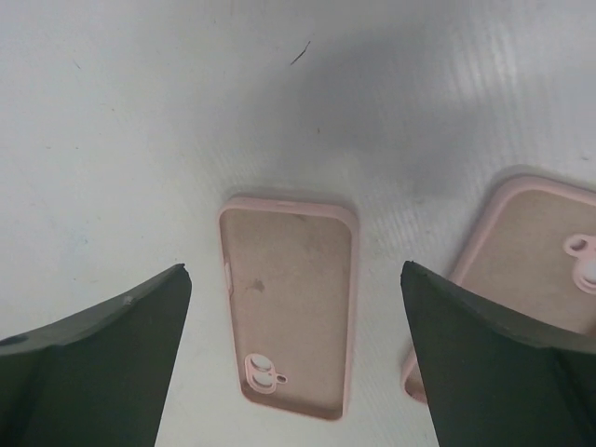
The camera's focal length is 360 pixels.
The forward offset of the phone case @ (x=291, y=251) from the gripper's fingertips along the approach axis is 1.9 inches.
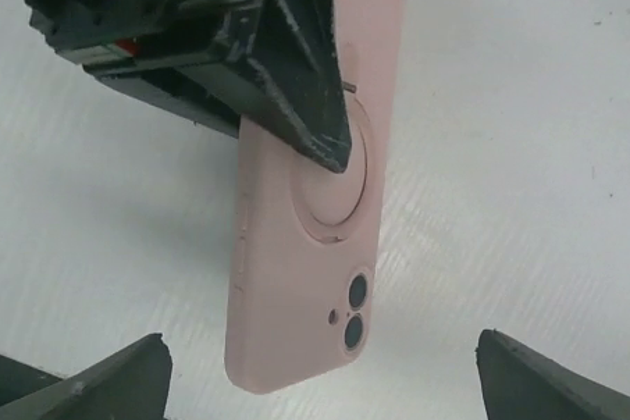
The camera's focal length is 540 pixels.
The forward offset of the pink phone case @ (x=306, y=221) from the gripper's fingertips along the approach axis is 2.2 inches.
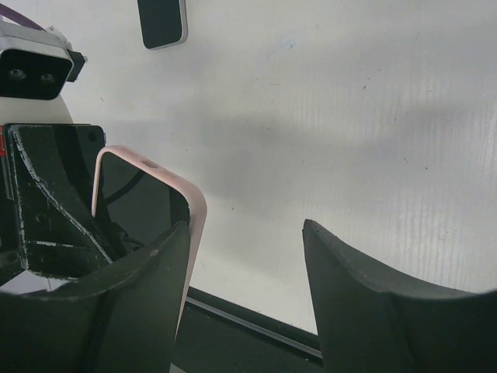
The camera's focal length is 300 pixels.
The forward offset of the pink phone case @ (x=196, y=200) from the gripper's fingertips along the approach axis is 0.4 inches.
